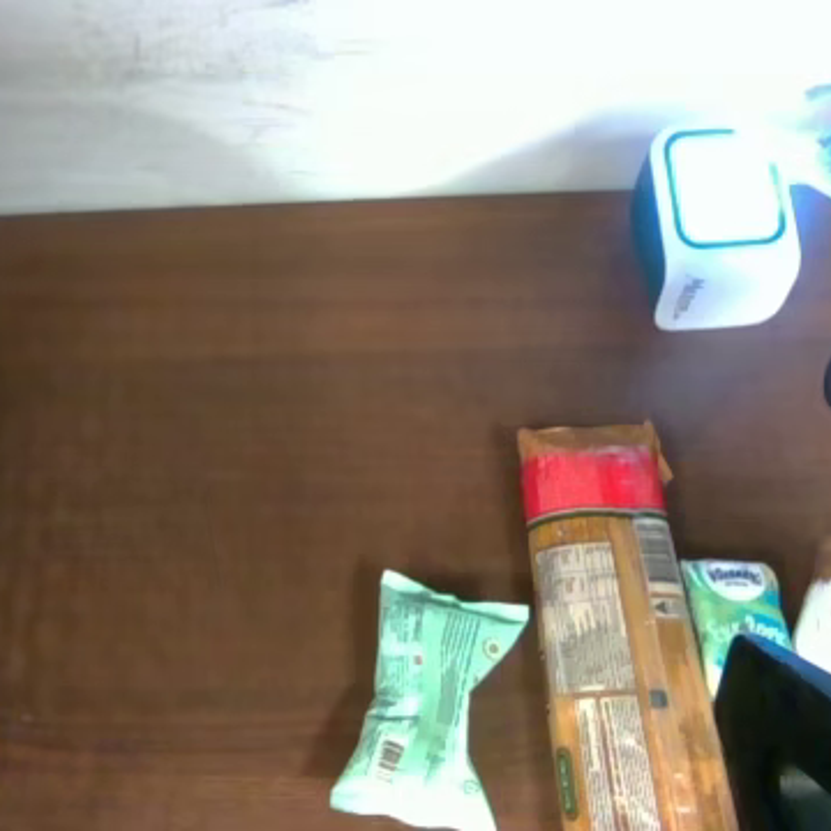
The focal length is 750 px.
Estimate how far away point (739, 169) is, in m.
0.508
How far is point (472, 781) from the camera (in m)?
0.383
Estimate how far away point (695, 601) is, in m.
0.424
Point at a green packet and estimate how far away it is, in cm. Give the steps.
Position in the image: (730, 587)
Edge pixels: (694, 630), (780, 610)
Size in pixels = sqrt((780 - 694)^2 + (630 - 610)^2) = 88 px
Physical size ≈ 4.9 cm
Distance = focal length * physical size / size in pixels = 750 * 4.9 / 88 = 41.8 cm
